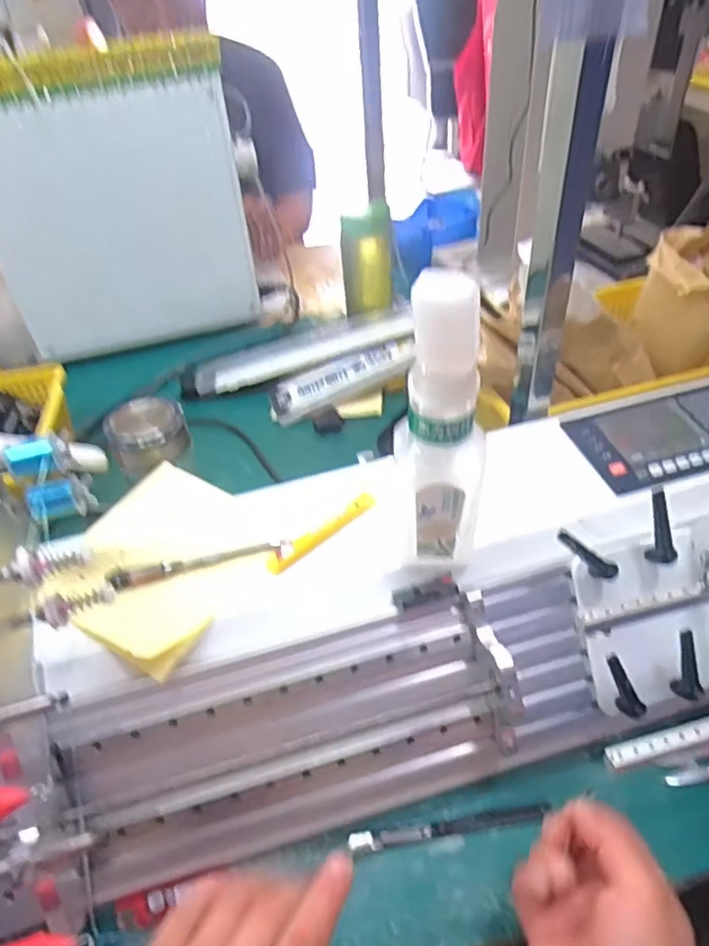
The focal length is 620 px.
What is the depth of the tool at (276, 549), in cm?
47.1
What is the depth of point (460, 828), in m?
0.448
